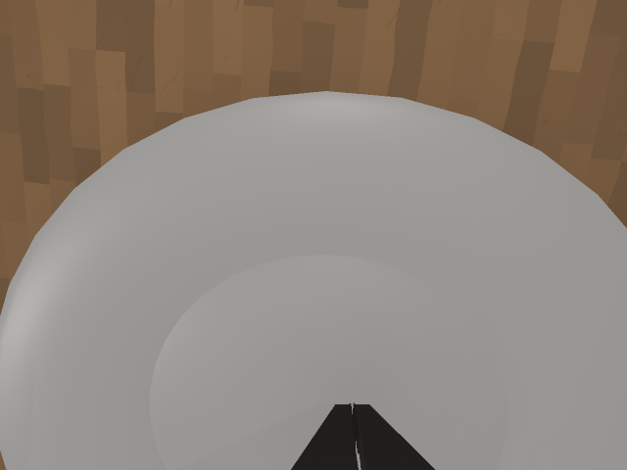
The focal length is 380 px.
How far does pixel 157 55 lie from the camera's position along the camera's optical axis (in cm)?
11.3

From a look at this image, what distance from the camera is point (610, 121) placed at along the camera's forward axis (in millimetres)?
110

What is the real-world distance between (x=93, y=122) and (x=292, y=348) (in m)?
0.096

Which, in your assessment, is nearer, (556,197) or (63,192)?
(556,197)

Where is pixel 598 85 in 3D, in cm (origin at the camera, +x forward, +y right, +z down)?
(10.8, 8.1, -4.2)

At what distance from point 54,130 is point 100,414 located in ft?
0.316

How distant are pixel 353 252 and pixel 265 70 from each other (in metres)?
0.060

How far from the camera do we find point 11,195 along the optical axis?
0.126 m

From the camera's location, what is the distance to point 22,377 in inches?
4.88

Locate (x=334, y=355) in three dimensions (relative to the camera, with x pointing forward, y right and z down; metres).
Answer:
(0.128, 0.007, 0.041)

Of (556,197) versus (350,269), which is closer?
(556,197)

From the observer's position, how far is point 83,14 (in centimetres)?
11.2

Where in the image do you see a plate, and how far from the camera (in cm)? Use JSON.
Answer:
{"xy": [319, 297], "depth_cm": 12.3}

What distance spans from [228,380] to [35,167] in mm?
95

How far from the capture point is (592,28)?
105 millimetres

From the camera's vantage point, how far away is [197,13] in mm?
110

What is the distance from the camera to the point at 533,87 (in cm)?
10.9
